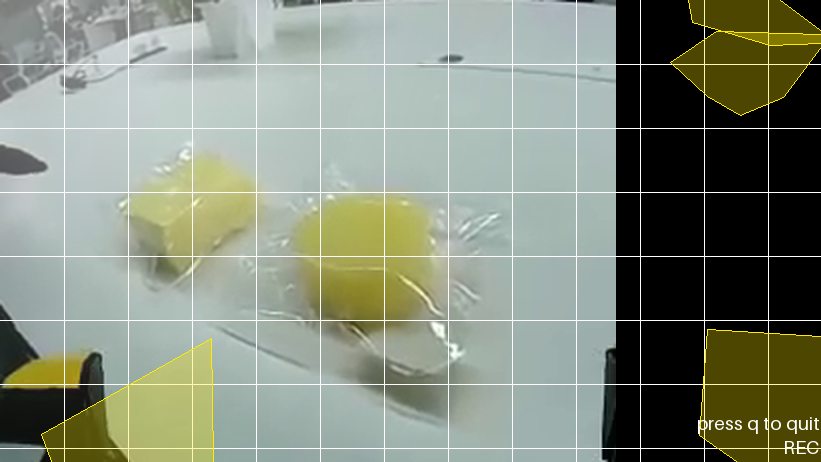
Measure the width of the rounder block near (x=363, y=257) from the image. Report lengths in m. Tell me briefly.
roughly 0.076 m
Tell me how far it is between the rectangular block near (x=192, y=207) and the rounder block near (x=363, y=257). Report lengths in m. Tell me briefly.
Estimated: 0.143 m.
